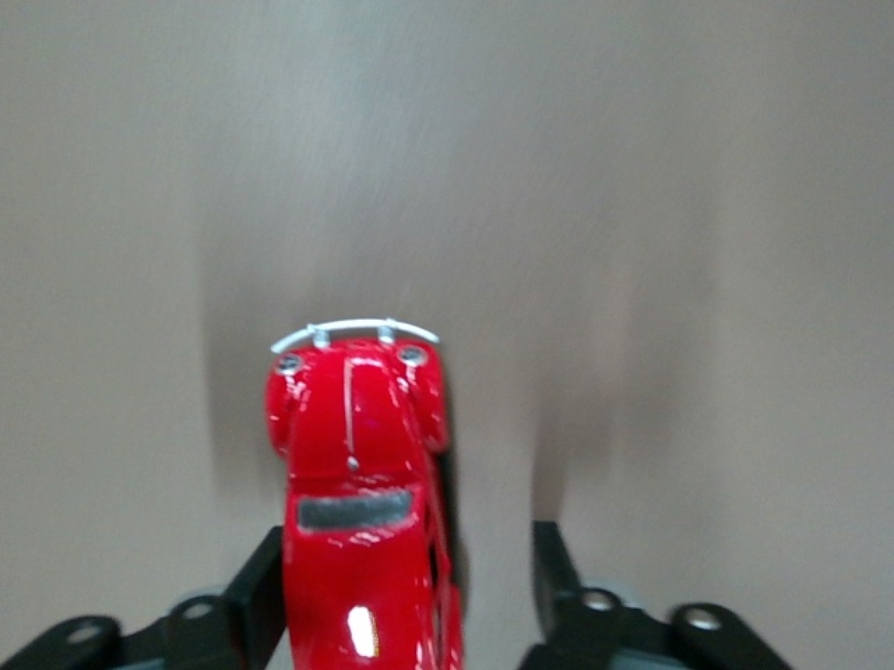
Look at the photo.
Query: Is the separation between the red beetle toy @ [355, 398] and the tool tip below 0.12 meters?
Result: yes
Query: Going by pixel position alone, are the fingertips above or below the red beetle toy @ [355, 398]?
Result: below
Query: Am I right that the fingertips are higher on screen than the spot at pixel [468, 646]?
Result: yes
